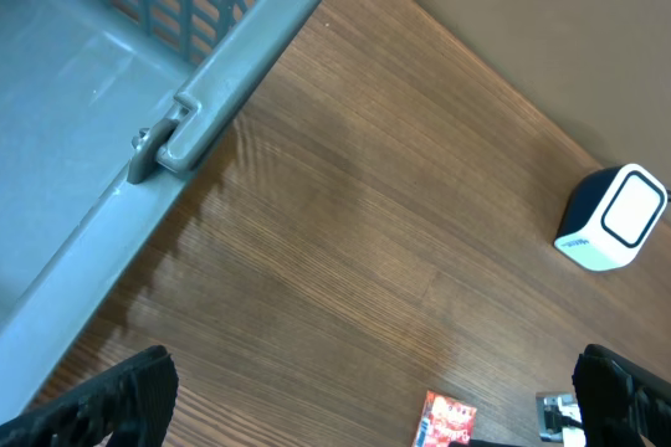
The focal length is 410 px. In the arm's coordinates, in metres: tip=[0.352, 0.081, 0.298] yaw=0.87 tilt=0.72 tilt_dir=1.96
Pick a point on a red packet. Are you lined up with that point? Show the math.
Red packet: at (446, 416)
Going straight down, the gripper lands at: (252, 312)
Offset right in the image ≈ 0.210 m
Offset up in the image ≈ -0.114 m
Image right, in the arm's axes = (cos(yaw), sin(yaw)) = (cos(0.87), sin(0.87)) = (0.645, 0.764)
Image up, in the arm's axes = (-sin(yaw), cos(yaw)) = (-0.764, 0.645)
Move = offset right × image right + offset up × image up = 0.210 × (0.645, 0.764) + (-0.114) × (-0.764, 0.645) = (0.223, 0.087) m
Goal = tip + move = (0.352, 0.081) + (0.223, 0.087) = (0.575, 0.168) m
Distance to move = √(0.223² + 0.087²) = 0.239 m
Lined up (within 0.02 m)? 0.239 ≥ 0.02, so no
